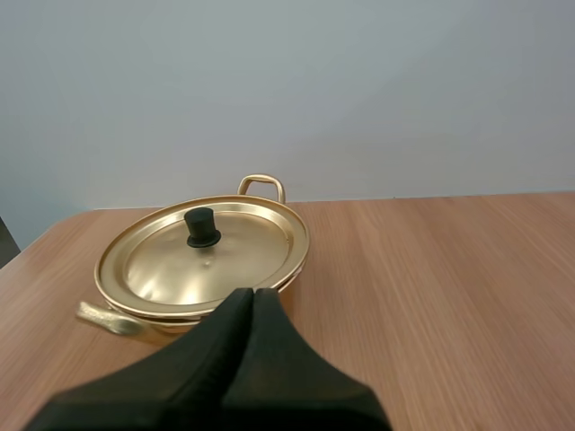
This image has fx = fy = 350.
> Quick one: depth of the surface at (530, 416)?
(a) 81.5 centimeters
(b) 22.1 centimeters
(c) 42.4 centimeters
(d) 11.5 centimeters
(b) 22.1 centimeters
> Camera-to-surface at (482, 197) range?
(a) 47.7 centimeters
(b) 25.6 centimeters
(a) 47.7 centimeters
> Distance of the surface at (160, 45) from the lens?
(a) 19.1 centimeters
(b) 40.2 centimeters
(b) 40.2 centimeters
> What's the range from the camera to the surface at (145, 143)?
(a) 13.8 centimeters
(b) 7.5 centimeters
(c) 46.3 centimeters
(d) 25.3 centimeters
(c) 46.3 centimeters
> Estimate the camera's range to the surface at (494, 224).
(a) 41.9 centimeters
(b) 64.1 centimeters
(a) 41.9 centimeters
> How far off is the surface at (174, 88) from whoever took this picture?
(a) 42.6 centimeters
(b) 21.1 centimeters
(a) 42.6 centimeters
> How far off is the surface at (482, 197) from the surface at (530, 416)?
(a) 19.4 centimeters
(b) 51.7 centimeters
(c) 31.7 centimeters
(c) 31.7 centimeters
